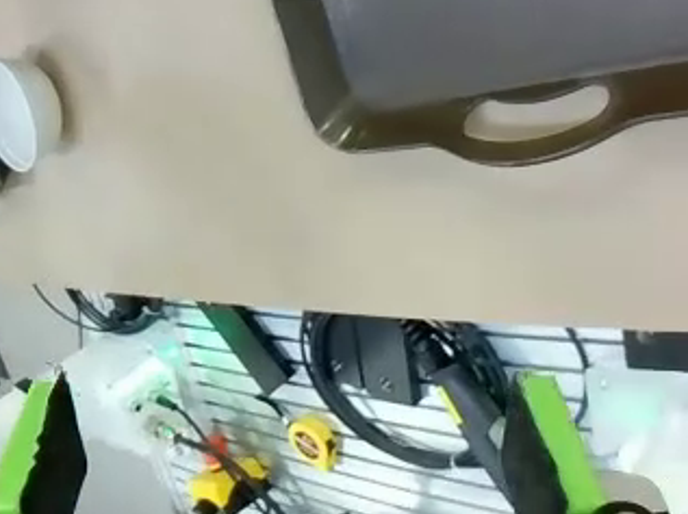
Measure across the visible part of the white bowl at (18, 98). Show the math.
Physical size ≈ 9.7 cm
Opposite edges: (6, 62), (35, 162)
Size in the image = √((35 − 6)² + (162 − 62)²) = 104 px
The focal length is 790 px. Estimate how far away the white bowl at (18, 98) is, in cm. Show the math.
Distance from the camera = focal length × physical size ÷ size in the image = 790 × 9.7 ÷ 104 = 73.7 cm
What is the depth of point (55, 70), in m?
0.723
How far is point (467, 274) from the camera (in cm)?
46.7
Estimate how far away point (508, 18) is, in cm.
38.3
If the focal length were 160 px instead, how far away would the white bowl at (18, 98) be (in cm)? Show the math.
Distance from the camera = focal length × physical size ÷ size in the image = 160 × 9.7 ÷ 104 = 14.9 cm
